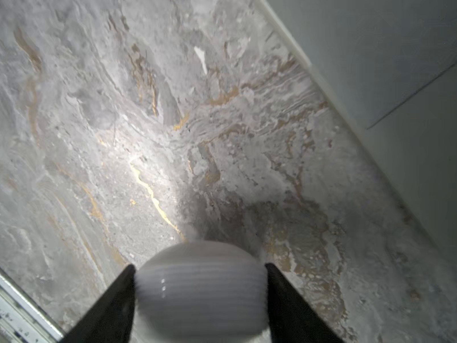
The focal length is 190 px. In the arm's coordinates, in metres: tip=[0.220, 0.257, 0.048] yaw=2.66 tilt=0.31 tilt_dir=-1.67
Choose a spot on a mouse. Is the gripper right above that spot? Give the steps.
Mouse: at (200, 291)
Going straight down, the gripper lands at: (202, 277)
Offset right in the picture ≈ 0.002 m
Offset up in the picture ≈ 0.012 m (measured parallel to the ground, though from here the point appears below the landing spot)
Picture right, in the arm's axes = (cos(yaw), sin(yaw)) = (cos(2.66), sin(2.66)) = (-0.886, 0.463)
Picture up, in the arm's axes = (-sin(yaw), cos(yaw)) = (-0.463, -0.886)
Move = offset right × picture right + offset up × picture up = 0.002 × (-0.886, 0.463) + 0.012 × (-0.463, -0.886) = (-0.007, -0.010) m
New position = tip + move = (0.220, 0.257) + (-0.007, -0.010) = (0.213, 0.247) m
Length of the move = √((-0.007)² + (-0.010)²) = 0.012 m
Lined up (within 0.02 m)? 0.012 < 0.02, so yes
